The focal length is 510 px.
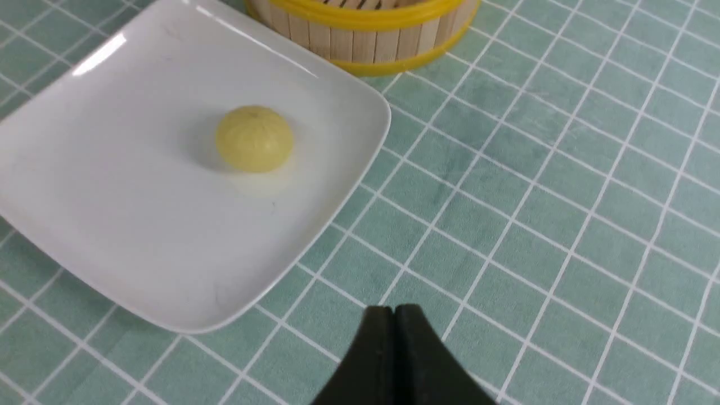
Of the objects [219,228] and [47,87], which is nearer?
[219,228]

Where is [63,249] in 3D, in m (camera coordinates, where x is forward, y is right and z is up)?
(0.354, -0.212, -0.026)

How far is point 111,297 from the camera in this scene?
12.66 inches

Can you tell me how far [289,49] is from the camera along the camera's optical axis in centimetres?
43.3

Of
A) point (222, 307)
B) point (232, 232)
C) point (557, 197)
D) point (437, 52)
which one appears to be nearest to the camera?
point (222, 307)

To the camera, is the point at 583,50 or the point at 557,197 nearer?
the point at 557,197

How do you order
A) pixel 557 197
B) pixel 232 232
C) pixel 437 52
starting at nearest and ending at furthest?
pixel 232 232 < pixel 557 197 < pixel 437 52

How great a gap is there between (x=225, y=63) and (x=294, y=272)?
19.8cm

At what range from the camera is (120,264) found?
1.166ft

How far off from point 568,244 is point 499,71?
0.172m

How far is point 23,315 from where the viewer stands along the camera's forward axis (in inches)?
13.58

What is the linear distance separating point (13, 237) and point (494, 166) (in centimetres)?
36.6

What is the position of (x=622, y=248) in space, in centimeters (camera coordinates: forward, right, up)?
(38.3, 18.8, -2.7)

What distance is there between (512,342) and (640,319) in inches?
3.70

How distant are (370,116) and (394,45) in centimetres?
6.8

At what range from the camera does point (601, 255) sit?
0.379m

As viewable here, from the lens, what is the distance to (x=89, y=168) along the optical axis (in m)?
0.388

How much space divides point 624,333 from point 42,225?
41.3 centimetres

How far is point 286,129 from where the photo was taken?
37.7cm

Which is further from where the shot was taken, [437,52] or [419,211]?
[437,52]

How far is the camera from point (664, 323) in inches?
14.05

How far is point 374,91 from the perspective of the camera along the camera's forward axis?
1.337ft

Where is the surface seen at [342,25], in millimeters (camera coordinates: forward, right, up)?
(398, -22, 145)
